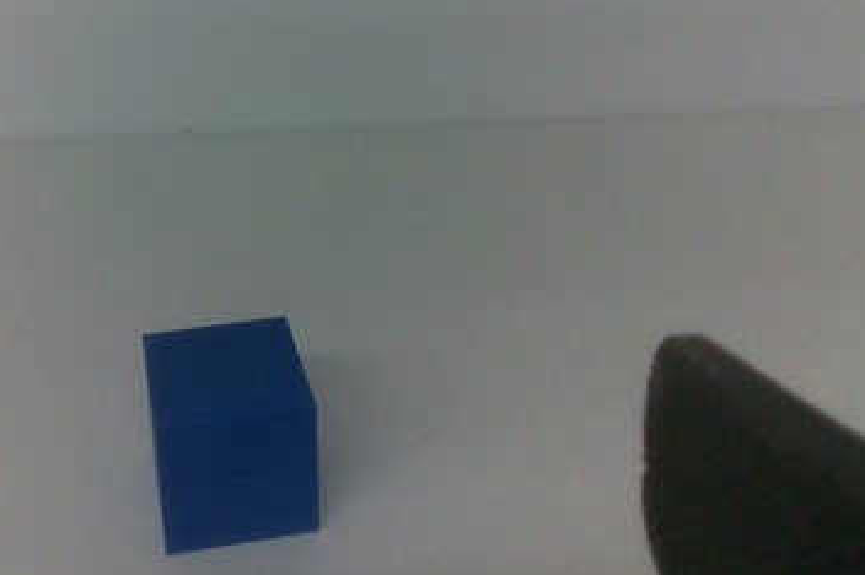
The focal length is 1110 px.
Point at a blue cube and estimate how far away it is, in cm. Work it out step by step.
Location: (224, 372)
Opposite edges: (156, 443), (315, 426)
Size in pixels = sqrt((315 - 156)^2 + (443 - 426)^2) = 160 px
Actual size: about 4.7 cm
Depth = focal length * actual size / size in pixels = 1110 * 4.7 / 160 = 32.6 cm
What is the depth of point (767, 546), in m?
0.09
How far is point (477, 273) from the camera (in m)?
0.49
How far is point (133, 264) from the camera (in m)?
0.51
